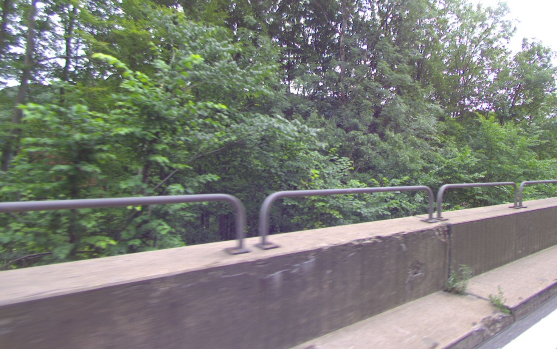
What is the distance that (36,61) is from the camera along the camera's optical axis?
1188cm

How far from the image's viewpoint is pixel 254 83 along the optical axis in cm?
1129

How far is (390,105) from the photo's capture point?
735 inches

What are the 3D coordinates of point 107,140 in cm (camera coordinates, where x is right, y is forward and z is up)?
(-313, 714, 60)

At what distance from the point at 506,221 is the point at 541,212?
1.50 m

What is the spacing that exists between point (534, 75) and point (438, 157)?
15.5 metres

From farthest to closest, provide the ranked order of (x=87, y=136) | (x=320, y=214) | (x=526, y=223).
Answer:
(x=320, y=214) > (x=87, y=136) > (x=526, y=223)

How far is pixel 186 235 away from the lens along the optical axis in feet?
45.8

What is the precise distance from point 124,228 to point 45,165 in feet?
7.30

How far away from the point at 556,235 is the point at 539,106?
36.1 m

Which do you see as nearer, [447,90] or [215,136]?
[215,136]

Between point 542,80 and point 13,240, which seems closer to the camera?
point 13,240

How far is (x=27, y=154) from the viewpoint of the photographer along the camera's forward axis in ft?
23.4

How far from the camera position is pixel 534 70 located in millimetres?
25929

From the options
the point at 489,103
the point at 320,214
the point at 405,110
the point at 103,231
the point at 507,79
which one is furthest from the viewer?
the point at 489,103

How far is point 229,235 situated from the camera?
30442 mm

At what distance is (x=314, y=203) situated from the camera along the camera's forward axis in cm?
1008

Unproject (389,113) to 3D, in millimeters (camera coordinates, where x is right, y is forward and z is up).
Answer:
(5826, 19263, 3054)

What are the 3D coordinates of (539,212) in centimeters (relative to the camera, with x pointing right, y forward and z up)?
(418, 573, -59)

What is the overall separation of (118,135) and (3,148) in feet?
21.4

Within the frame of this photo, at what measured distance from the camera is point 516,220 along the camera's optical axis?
203 inches

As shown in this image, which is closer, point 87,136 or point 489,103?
point 87,136

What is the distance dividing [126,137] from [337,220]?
5.47 meters
